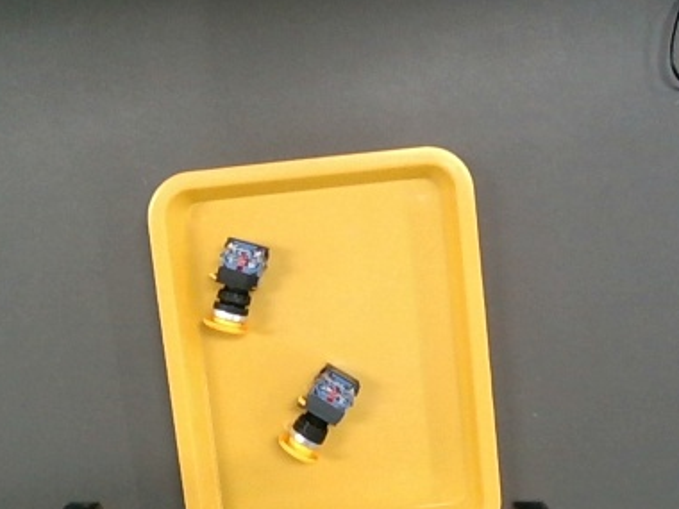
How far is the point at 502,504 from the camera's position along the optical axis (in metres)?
0.604

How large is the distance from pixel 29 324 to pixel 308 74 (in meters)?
0.326

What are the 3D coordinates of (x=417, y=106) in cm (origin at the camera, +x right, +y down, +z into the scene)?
(6.6, -12.5, 59.1)

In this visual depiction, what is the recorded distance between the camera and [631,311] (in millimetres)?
595

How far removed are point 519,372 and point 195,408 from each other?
0.920 feet

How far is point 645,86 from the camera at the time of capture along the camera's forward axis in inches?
23.13

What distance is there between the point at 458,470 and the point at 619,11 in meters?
0.415

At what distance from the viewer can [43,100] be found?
0.596 meters

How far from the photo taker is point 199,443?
1.914 feet

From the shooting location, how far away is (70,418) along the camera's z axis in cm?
60.7

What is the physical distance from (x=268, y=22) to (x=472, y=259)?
0.263 m

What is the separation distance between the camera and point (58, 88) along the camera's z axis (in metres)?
0.595

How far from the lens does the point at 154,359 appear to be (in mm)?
603

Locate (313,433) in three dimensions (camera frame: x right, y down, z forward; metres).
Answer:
(-0.022, 0.151, 0.577)

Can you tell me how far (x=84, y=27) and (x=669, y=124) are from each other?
1.649 ft

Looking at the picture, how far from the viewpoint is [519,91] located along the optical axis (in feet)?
1.934

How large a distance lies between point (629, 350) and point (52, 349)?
50.5cm

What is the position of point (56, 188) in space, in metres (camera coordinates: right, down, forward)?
(-0.245, -0.057, 0.599)
